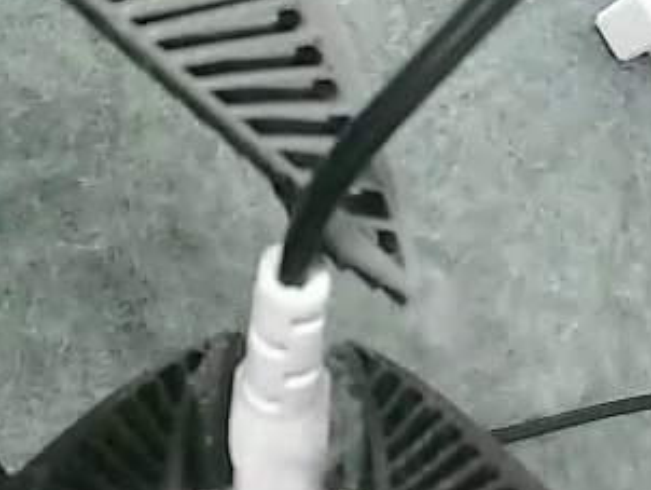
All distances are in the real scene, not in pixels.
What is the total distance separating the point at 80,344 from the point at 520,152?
0.161 metres

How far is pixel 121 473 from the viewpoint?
9.9 centimetres

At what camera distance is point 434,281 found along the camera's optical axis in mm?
319

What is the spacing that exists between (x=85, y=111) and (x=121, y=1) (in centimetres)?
20.7

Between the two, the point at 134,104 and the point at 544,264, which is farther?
the point at 544,264

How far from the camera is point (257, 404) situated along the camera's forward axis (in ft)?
0.343

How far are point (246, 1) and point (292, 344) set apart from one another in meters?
0.036

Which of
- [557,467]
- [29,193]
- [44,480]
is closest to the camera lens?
[44,480]

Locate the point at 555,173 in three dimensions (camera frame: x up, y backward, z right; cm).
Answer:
(2.5, -34.0, 8.1)

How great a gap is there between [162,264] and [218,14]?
20.0 cm

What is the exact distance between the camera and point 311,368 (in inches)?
4.06

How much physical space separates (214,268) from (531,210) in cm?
11.3

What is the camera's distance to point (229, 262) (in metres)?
0.299

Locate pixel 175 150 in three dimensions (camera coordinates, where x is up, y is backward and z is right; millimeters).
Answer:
(29, -300, -46)

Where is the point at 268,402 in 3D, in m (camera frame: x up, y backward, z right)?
(-0.017, -0.104, -0.006)

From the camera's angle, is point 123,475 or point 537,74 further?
point 537,74

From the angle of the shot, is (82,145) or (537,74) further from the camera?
(537,74)

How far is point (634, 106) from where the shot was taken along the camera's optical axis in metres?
0.356

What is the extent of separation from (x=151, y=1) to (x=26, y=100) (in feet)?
0.679

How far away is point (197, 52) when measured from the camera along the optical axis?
0.100 m

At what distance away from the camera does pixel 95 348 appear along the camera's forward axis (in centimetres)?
28.3

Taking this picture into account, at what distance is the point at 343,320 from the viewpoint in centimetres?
30.7

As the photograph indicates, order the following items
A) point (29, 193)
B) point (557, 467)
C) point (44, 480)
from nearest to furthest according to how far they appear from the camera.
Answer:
point (44, 480) → point (29, 193) → point (557, 467)
